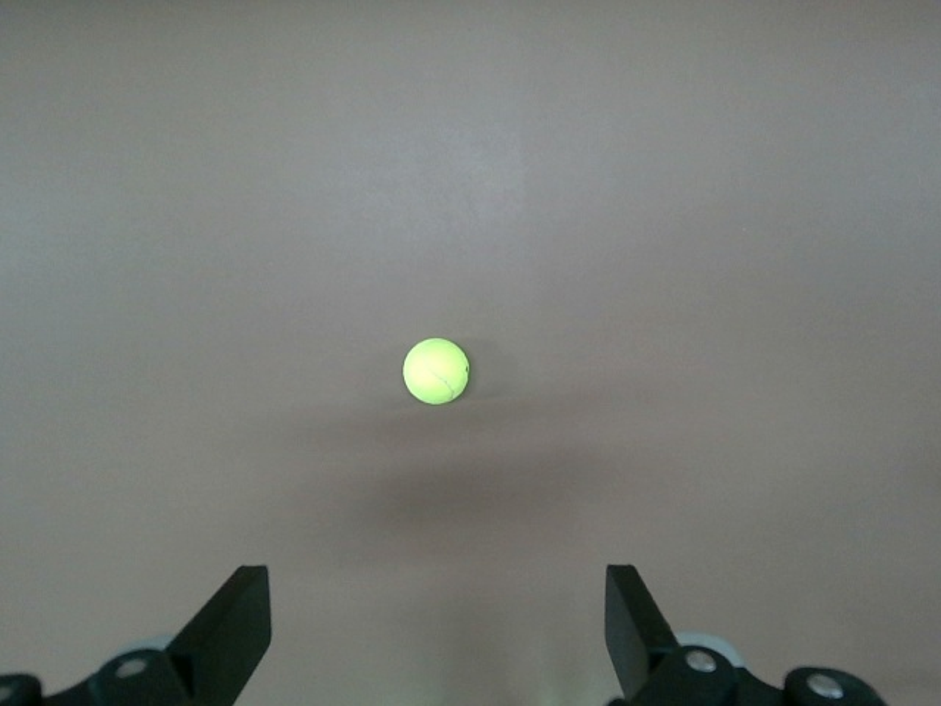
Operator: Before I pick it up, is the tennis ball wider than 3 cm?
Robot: yes
